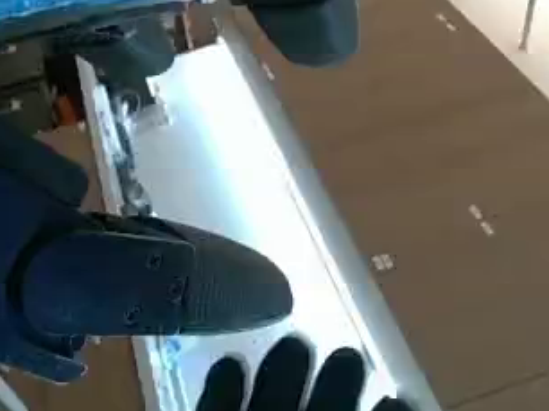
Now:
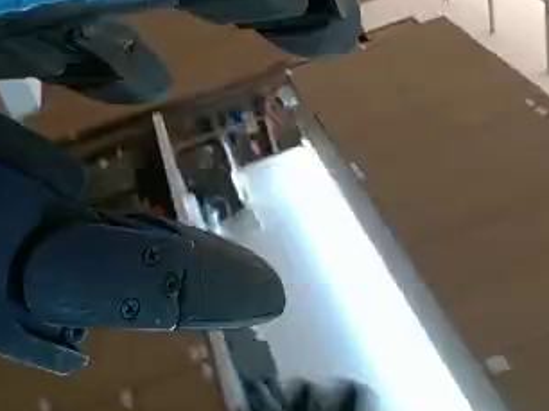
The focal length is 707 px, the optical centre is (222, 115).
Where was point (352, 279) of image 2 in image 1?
[255, 177]
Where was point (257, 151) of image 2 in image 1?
[173, 49]
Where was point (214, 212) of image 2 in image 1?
[123, 105]
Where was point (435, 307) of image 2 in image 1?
[330, 208]
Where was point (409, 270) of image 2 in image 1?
[310, 171]
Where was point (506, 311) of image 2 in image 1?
[396, 214]
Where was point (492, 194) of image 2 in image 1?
[395, 104]
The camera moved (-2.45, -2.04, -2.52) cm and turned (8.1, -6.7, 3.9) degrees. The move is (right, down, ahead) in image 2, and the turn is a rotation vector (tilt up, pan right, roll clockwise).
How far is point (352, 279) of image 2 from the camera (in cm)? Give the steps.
In image 1: (255, 177)
Lens distortion: small
With the camera's turn undone = (255, 177) rotated by (-8.1, 6.7, -3.9) degrees = (348, 276)
Shift in x = 348 − 352 = -4 px, too small to triangulate
Estimated depth ≈ 288.6 cm
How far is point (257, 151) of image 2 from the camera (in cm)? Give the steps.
In image 1: (173, 49)
Lens distortion: small
With the camera's turn undone = (173, 49) rotated by (-8.1, 6.7, -3.9) degrees = (255, 150)
Shift in x = 255 − 257 = -2 px, too small to triangulate
Estimated depth ≈ 375.7 cm
